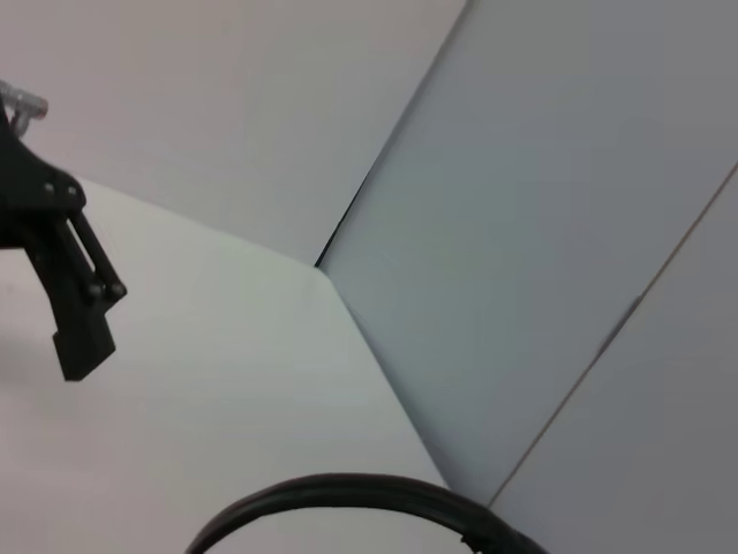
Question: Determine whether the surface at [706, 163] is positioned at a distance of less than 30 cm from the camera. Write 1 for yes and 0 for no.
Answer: 0

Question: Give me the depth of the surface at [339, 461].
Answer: 50.0 cm.

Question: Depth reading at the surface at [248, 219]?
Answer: 77.1 cm.

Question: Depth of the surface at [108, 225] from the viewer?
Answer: 62.8 cm.

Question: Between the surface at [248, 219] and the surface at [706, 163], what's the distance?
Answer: 47.4 cm.

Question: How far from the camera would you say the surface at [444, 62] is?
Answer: 73.6 cm.

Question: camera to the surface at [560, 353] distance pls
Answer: 51.0 cm.

